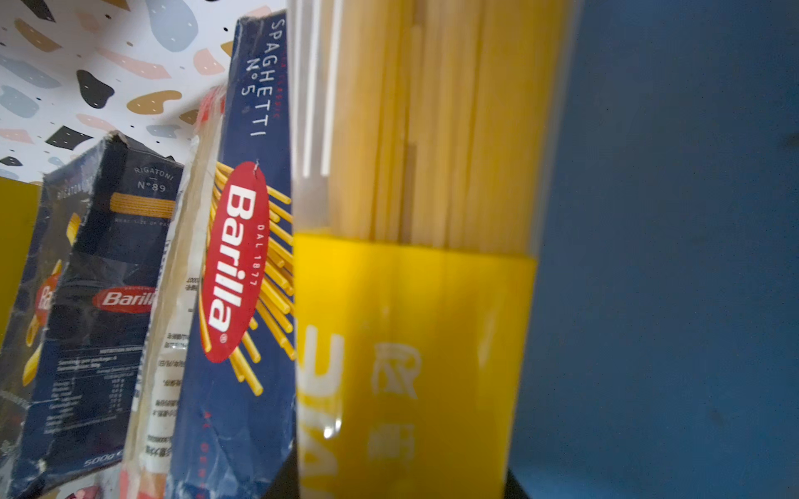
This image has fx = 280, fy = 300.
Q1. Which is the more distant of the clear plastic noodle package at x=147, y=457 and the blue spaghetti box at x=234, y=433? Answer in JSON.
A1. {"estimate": "clear plastic noodle package"}

